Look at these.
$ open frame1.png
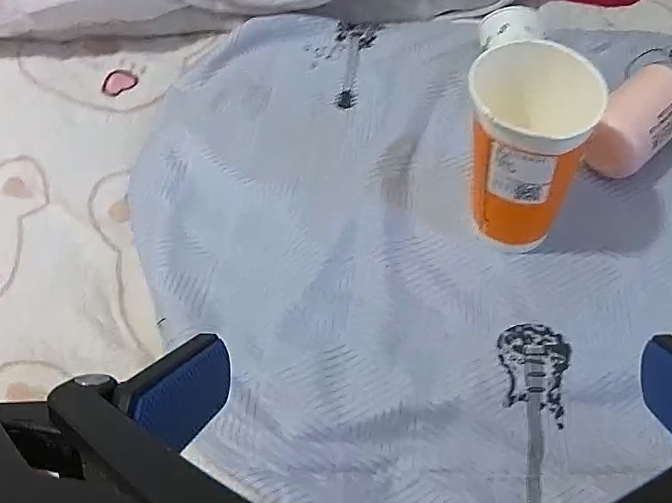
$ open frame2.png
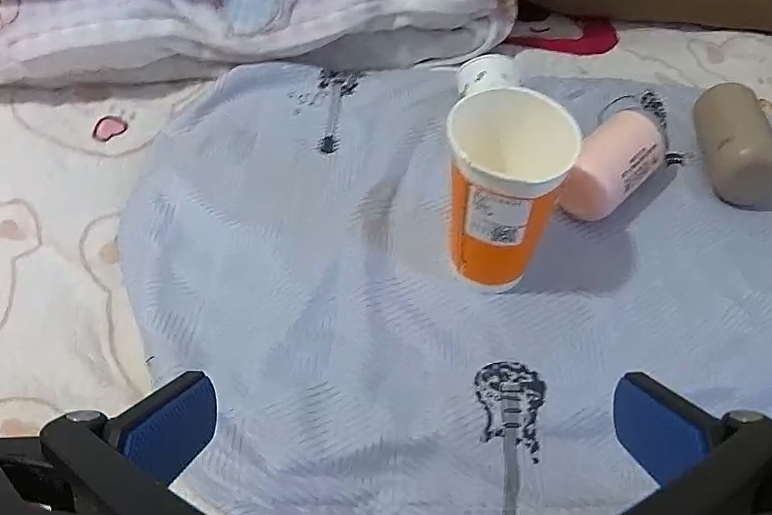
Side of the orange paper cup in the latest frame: right.
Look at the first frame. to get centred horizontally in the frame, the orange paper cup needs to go left.
